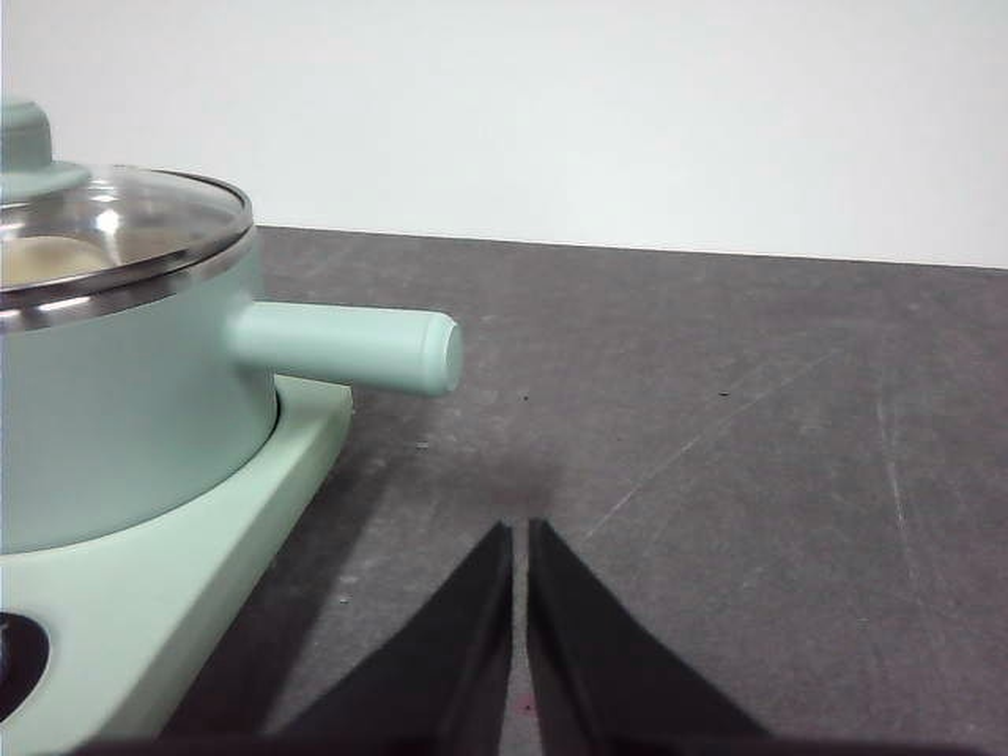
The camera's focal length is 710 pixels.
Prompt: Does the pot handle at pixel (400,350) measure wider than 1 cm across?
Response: Yes.

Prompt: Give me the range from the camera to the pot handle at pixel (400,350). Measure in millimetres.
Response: In camera coordinates, the pot handle at pixel (400,350) has a depth of 249 mm.

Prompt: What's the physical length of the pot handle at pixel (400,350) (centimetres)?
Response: The actual length of the pot handle at pixel (400,350) is close to 8.4 cm.

